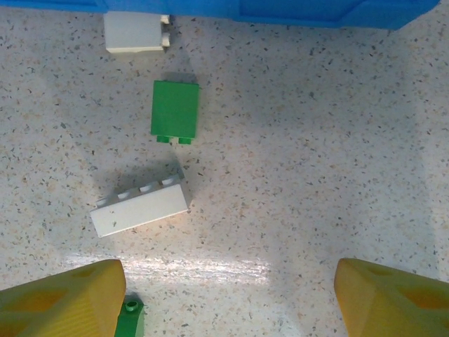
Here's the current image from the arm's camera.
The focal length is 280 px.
> Keeping the camera still, which direction would the long cream lego @ (141, 208) have to move to be centred left-to-right in the image? Answer left or right.
right
> Tell me whether the long cream lego @ (141, 208) needs to go down or up in the image to reach the green lego @ (175, 109).
up
> Please say whether the green lego @ (175, 109) is narrow enough for gripper fingers that open to 1.3 centimeters. Answer yes or no.
no
